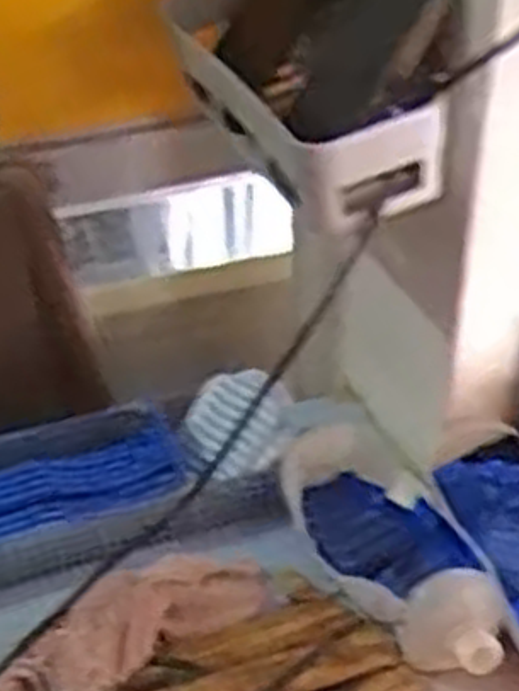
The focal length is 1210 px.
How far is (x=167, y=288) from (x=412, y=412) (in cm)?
26.6

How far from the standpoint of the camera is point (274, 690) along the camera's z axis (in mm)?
776

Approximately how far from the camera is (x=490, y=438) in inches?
36.23

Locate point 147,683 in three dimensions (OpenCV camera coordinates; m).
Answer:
(-0.075, 0.223, 0.777)

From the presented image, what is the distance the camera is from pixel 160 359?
49.27 inches

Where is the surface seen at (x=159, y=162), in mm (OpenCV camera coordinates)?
(-86, -155, 1078)

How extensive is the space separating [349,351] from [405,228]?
143 mm

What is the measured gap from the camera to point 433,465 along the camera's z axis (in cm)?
92.7

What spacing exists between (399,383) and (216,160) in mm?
250

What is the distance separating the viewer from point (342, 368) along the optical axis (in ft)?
3.463

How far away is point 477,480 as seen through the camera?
36.65 inches

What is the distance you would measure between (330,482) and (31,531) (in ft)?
0.784

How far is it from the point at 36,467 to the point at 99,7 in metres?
0.351

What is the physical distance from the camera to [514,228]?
834 millimetres

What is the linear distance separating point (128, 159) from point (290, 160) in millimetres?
300

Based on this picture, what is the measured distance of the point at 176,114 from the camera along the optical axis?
1044 millimetres

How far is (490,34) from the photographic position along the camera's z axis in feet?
2.457

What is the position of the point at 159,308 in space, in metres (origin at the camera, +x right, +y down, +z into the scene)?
(-0.097, -0.034, 1.184)
